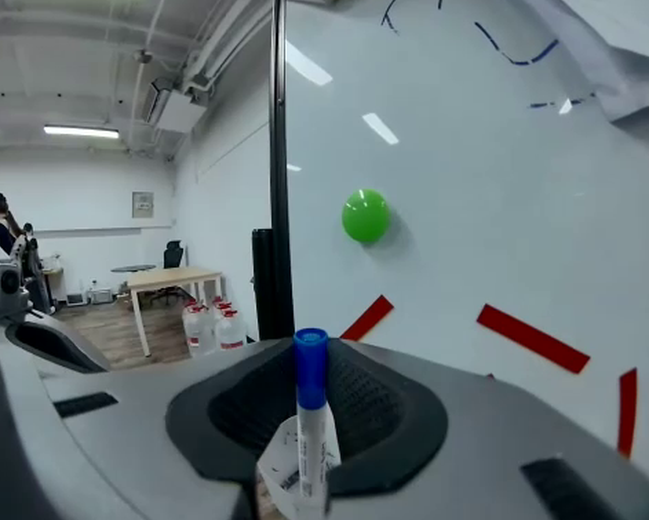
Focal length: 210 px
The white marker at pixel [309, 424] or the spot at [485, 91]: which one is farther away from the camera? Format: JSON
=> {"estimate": "white marker at pixel [309, 424]"}
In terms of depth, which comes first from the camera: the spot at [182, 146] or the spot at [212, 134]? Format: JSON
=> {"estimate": "spot at [212, 134]"}
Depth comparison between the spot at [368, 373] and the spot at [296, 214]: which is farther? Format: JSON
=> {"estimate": "spot at [296, 214]"}
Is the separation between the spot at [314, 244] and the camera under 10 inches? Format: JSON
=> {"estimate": true}
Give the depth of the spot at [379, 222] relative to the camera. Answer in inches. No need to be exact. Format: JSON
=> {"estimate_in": 4}
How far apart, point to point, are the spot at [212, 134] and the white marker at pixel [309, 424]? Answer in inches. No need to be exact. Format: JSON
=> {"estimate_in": 123}
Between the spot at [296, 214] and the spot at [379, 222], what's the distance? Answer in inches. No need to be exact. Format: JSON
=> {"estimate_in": 3}
